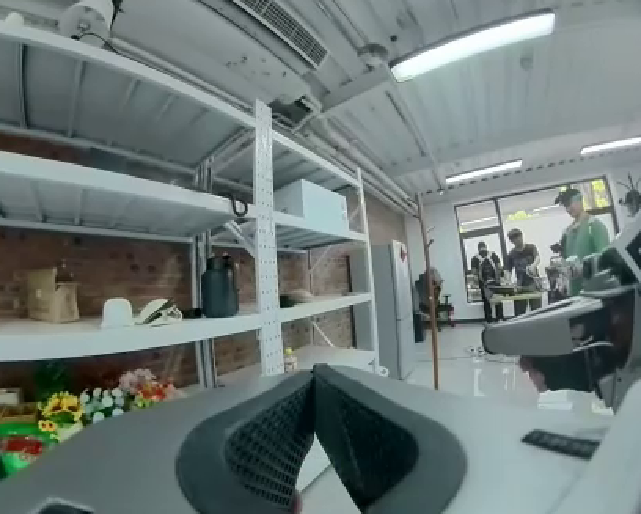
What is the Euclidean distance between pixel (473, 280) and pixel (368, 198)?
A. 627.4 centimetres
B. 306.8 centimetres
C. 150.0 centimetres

B. 306.8 centimetres

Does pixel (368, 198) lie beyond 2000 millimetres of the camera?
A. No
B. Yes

B. Yes

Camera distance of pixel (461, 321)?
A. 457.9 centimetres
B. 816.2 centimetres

A. 457.9 centimetres

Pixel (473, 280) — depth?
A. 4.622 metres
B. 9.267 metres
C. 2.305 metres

A. 4.622 metres

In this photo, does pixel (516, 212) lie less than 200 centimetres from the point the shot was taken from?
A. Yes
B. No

B. No

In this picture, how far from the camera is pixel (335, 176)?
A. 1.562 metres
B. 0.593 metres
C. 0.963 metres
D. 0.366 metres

A. 1.562 metres

